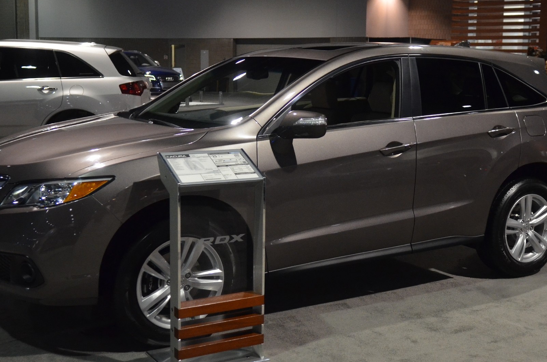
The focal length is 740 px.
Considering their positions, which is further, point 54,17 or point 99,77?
point 54,17

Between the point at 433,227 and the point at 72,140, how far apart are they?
2319 millimetres

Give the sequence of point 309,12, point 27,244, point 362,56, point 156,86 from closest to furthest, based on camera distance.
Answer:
point 27,244 < point 362,56 < point 156,86 < point 309,12

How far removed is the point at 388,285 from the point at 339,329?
36.9 inches

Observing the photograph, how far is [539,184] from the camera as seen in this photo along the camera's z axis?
207 inches

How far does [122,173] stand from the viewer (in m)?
3.84

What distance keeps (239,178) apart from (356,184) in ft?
3.22

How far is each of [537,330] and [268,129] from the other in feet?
6.53

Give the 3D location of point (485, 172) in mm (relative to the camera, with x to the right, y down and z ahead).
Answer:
(1435, -60, 4959)

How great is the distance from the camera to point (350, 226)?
4.46 m

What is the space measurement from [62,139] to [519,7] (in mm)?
9816

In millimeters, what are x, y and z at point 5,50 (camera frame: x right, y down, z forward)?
(-3300, -1616, 9321)

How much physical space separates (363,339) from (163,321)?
112 centimetres

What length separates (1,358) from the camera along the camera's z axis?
397 cm

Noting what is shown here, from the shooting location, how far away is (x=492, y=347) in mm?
4101

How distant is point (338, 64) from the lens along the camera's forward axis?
4.57m

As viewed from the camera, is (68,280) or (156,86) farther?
(156,86)

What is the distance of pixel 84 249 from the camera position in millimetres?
3780

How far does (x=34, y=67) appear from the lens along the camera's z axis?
927cm

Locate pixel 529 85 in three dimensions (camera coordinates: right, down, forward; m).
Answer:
(1.88, -0.70, 5.33)

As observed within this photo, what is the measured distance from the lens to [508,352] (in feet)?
13.2

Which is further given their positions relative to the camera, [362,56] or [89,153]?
[362,56]

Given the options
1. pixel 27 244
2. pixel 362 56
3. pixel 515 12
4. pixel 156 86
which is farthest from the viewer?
pixel 156 86
